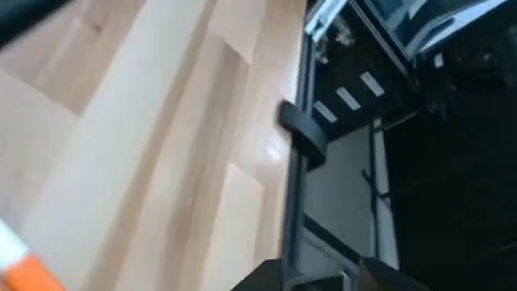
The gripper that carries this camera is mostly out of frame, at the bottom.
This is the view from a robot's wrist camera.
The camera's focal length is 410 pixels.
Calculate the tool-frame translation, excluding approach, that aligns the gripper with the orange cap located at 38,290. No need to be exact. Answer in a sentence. The in-plane displacement from the gripper axis to the orange cap located at 38,290 amounts to 100 mm to the left and 23 mm down.
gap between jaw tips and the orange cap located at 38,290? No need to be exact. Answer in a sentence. The orange cap located at 38,290 is located 107 mm from the end effector's fingertips.
